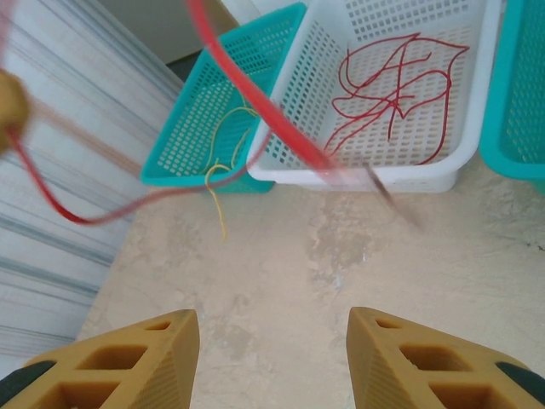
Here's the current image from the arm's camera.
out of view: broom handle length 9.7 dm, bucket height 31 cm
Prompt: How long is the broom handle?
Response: The broom handle is 9.7 dm long.

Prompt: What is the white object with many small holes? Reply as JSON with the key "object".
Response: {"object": "plastic basket"}

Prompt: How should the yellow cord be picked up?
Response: Pinch it gently and lift it slowly so it doesn't snag on the basket's holes.

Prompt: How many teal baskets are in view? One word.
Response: Two

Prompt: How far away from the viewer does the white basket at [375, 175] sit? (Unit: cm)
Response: Estimated at 31.7 cm.

